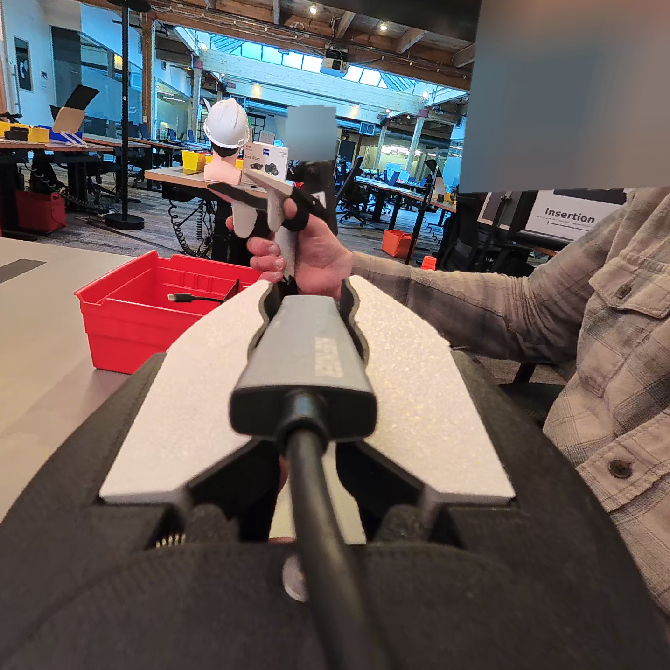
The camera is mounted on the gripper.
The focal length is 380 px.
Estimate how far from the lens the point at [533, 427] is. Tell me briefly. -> Approximately 78 mm.
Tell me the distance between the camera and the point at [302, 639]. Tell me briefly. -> About 46 mm from the camera.
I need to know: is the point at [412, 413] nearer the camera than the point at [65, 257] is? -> yep
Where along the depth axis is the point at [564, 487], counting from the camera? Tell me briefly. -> Somewhere near 68 mm.
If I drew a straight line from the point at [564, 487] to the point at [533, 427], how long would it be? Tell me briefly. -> roughly 12 mm
